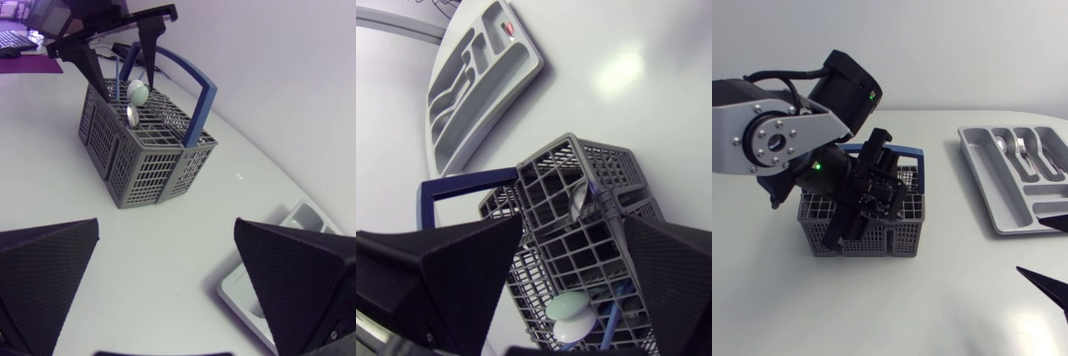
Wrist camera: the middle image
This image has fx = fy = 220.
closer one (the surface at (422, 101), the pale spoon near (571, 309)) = pale spoon near (571, 309)
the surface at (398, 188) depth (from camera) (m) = 0.63
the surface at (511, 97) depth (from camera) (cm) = 35
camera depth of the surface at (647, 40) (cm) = 21
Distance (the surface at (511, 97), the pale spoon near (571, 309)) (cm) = 32
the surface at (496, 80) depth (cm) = 40
